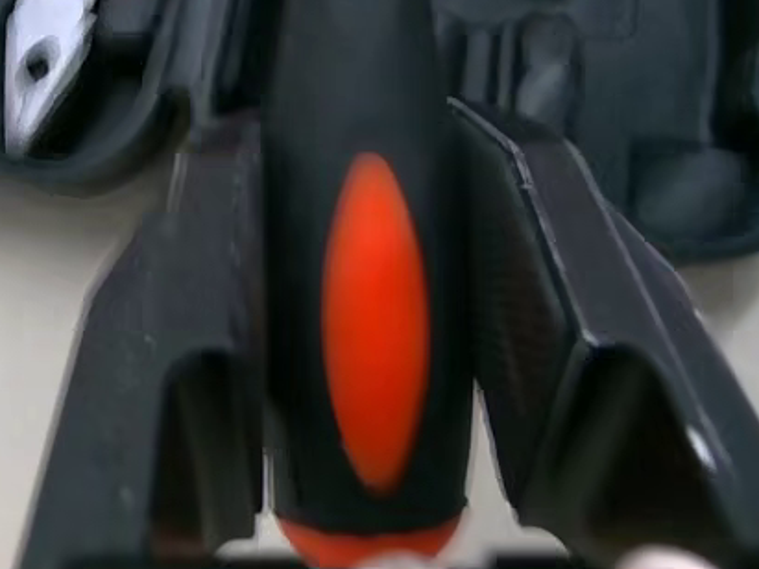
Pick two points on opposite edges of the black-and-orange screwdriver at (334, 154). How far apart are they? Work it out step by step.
Physical span ≈ 2.1 cm
Endpoints: (265, 156), (455, 151)
Apparent span = √((455 − 265)² + (156 − 151)²) = 190 px
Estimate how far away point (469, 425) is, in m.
0.077
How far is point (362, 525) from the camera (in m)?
0.075
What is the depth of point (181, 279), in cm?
6.0
